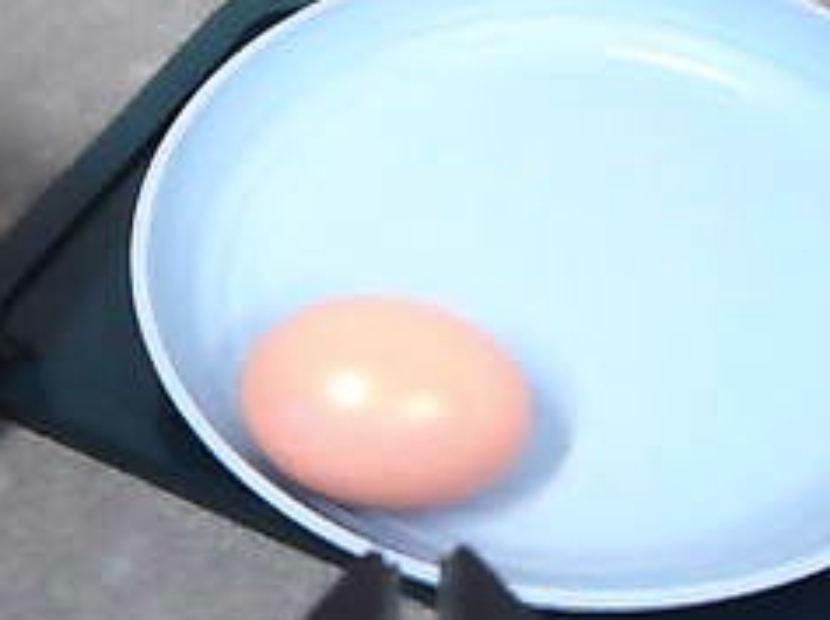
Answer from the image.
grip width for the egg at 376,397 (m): 0.057
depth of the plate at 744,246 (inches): 14.8
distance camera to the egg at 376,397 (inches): 11.9
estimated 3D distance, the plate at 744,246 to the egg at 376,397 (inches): 4.6
